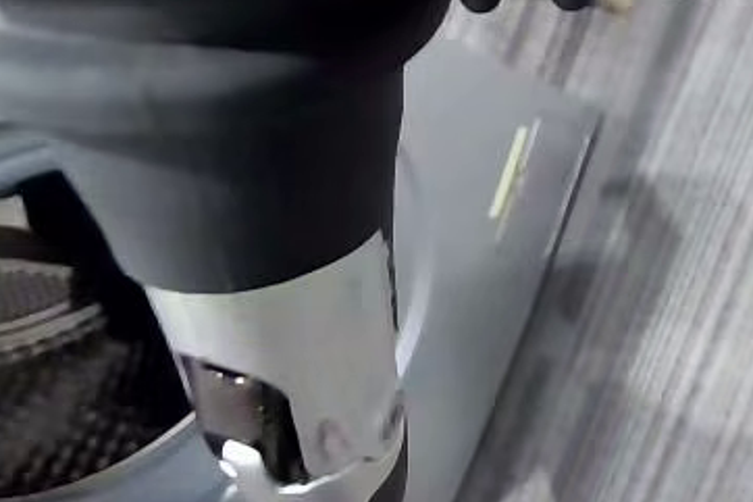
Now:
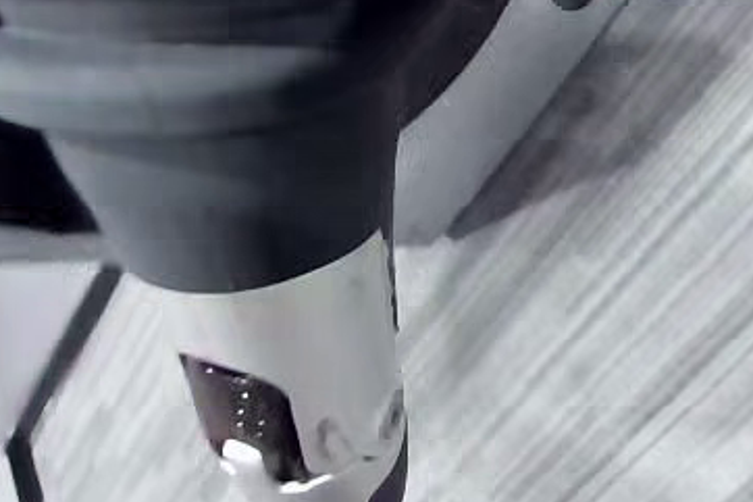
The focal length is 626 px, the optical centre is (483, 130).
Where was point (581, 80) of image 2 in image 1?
[531, 349]
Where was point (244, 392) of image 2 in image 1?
on the gripper
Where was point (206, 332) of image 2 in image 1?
on the gripper
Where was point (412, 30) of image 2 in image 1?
on the gripper
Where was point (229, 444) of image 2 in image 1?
on the gripper
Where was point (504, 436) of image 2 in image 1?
out of view
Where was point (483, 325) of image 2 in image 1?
out of view
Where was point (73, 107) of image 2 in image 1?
on the gripper
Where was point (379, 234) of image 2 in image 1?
on the gripper
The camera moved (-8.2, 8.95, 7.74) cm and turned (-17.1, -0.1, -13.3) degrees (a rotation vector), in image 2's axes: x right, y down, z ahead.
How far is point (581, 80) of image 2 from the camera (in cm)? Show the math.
Match in image 1: (531, 349)
Lens distortion: small
Without the rotation = (531, 349) rotated by (17.1, 0.1, 13.3) degrees = (502, 160)
Shift in y = 160 − 80 = 80 px
Pixels from centre = 160 − 130 = 30 px
Depth = (focal length × move down − pixels from centre × move ahead) ÷ shift = (626 × 8.95 − 30 × 7.74) ÷ 80 = (5602.7 − 232.2) ÷ 80 = 5370.5 ÷ 80 = 67.1 cm
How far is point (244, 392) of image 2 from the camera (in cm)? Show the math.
Match in image 1: it moves with the camera, so can't triangulate
Estimated depth ≈ 7.4 cm
